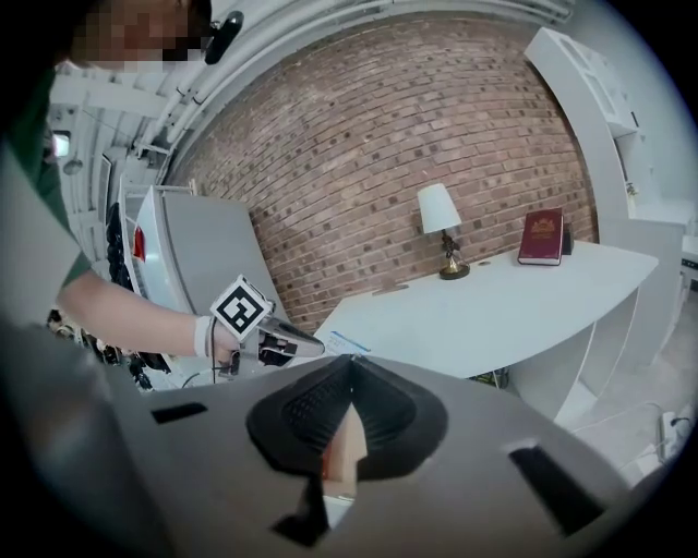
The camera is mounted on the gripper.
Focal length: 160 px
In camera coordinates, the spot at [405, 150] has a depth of 66 cm.
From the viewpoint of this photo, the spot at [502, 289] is 39 cm away.
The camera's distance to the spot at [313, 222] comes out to 86 cm.
